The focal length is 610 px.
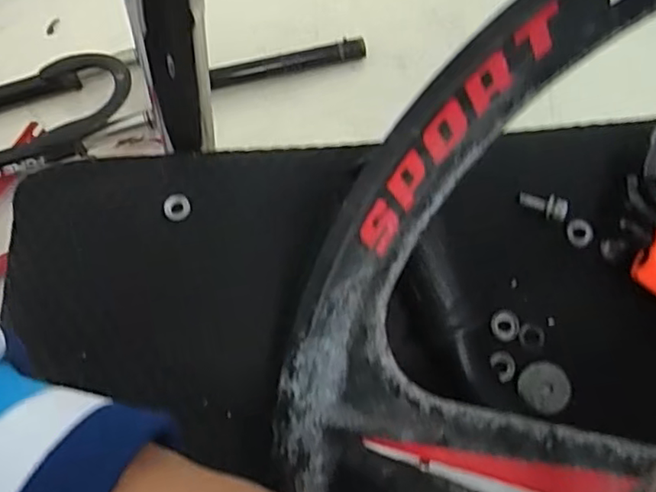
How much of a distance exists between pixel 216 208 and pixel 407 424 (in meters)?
0.132

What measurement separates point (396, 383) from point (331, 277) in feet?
0.158

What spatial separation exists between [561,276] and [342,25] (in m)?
0.644

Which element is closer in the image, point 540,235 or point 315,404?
point 315,404

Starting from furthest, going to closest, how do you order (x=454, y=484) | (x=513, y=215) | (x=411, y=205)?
(x=513, y=215) → (x=411, y=205) → (x=454, y=484)

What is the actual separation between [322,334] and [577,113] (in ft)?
0.603

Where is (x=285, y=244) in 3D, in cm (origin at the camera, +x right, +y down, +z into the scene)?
(-1.9, -0.1, 27.6)

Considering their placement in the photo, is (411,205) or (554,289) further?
(554,289)

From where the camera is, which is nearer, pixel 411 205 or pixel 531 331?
pixel 411 205

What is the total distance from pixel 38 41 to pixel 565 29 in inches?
33.67

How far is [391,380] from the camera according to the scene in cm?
23.1

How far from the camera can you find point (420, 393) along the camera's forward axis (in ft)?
0.736

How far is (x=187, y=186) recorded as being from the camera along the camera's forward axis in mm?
291

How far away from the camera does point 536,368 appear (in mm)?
265

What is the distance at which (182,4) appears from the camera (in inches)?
11.19

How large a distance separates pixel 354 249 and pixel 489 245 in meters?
0.078

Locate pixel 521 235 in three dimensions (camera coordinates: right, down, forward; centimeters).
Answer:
(9.1, -0.5, 28.7)

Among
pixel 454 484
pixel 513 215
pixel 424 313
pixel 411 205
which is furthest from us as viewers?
pixel 513 215

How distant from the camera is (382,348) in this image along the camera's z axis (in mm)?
236

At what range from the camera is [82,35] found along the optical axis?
878 mm

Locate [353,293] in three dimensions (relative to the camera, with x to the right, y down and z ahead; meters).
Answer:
(0.010, 0.019, 0.242)

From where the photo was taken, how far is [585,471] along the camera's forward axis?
0.189 metres

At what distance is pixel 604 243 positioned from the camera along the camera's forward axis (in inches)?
11.12
